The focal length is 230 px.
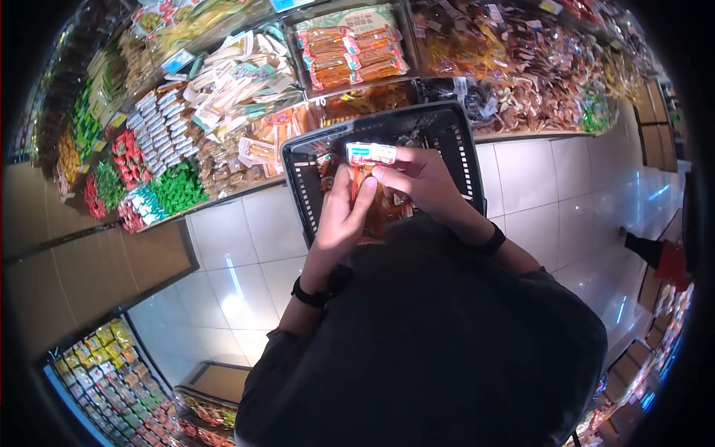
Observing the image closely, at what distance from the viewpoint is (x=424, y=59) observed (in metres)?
0.437

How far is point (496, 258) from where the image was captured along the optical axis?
30.6cm

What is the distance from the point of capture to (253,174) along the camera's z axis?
2.661 ft

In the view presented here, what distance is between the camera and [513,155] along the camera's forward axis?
51.48 inches

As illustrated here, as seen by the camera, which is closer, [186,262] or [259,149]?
[259,149]

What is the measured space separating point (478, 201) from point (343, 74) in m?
0.502

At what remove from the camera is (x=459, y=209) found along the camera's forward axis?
0.280 meters

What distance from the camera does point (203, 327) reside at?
1.887 metres

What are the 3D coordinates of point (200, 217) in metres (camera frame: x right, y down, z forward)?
(-1.220, -0.055, 1.578)

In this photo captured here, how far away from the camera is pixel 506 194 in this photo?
1362mm

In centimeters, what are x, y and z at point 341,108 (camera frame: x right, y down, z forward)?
(-2.7, -35.4, 64.5)

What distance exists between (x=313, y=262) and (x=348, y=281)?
0.083 m

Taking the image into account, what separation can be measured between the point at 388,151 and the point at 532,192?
1713 millimetres

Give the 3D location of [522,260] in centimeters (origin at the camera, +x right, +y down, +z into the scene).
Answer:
(29.3, 6.2, 30.7)

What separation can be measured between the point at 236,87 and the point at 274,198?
0.961m

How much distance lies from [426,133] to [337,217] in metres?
0.584

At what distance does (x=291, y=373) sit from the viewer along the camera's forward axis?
23.9 cm

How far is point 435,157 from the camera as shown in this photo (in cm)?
27.2

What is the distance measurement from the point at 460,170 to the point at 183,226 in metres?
2.000
